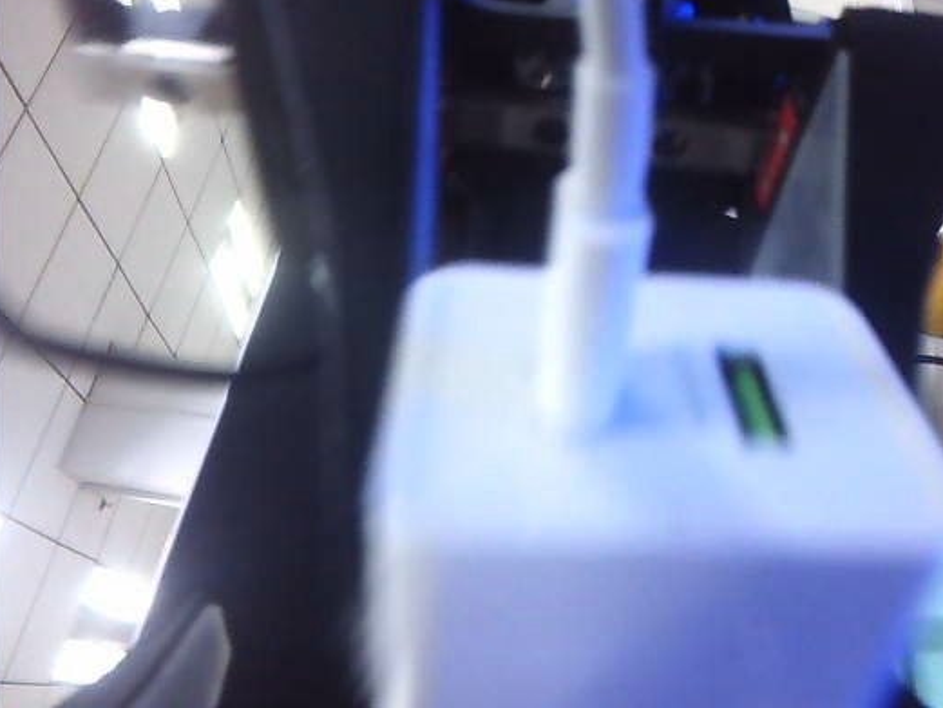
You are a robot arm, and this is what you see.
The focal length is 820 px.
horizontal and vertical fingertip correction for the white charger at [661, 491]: Right 0.015 m / up 0.033 m
